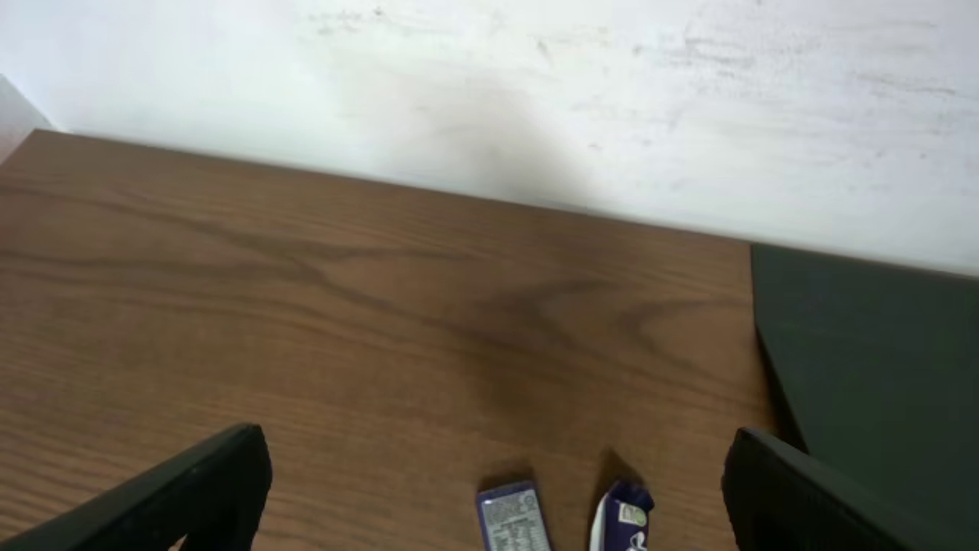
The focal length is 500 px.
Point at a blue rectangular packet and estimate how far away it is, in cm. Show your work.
Pixel: (620, 527)
Edges: (595, 513), (648, 523)
Size in the image = sqrt((648 - 595)**2 + (523 - 513)**2) = 54 px
Real size ~ 3.2 cm
Depth = focal length * real size / size in the image = 500 * 3.2 / 54 = 29.6 cm
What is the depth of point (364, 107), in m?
0.442
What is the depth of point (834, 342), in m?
0.384
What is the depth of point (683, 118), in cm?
38.9
